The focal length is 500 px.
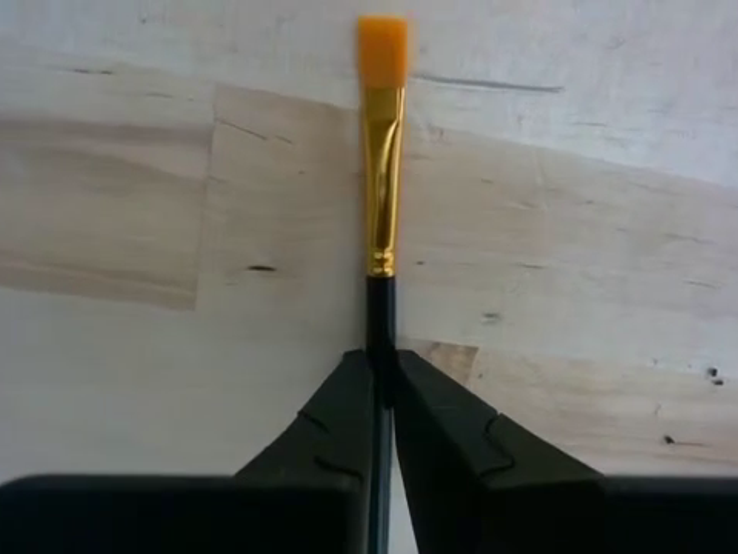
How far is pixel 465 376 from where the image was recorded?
0.12 m

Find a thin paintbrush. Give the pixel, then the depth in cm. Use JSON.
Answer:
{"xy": [380, 185], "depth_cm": 9.6}

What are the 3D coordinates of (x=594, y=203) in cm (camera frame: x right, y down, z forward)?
(4.7, -1.5, 10.6)

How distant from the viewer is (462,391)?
85 millimetres

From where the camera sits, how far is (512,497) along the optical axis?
0.05 metres

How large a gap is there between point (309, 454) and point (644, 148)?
0.09 metres

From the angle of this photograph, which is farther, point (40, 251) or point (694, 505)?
point (40, 251)

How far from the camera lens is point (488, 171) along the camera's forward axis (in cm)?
10.0

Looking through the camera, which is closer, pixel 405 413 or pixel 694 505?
pixel 694 505

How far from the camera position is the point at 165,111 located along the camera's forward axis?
0.09 metres

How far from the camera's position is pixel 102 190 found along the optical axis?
8.8 centimetres

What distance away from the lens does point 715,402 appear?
0.436 ft

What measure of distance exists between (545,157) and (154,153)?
75 mm

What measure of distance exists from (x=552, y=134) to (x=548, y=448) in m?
0.06

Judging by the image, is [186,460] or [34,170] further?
[186,460]

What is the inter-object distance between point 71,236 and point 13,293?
17mm

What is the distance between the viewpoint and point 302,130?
0.298 ft

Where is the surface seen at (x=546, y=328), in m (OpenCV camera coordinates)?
(0.040, 0.012, 0.116)
